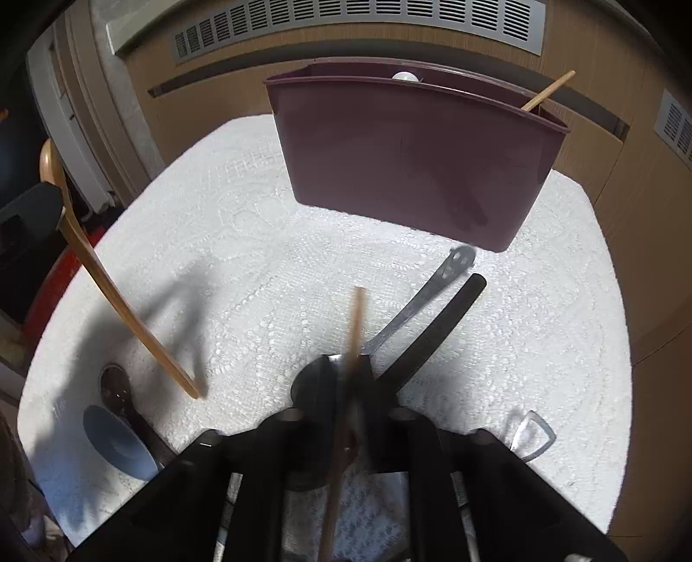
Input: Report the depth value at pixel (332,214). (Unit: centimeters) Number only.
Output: 19.7
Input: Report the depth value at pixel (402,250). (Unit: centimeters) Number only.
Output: 17.4
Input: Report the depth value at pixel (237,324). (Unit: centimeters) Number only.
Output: 15.1
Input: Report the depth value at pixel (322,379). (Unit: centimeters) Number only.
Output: 10.0
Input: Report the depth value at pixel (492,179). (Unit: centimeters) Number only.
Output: 12.7
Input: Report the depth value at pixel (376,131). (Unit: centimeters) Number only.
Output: 13.1
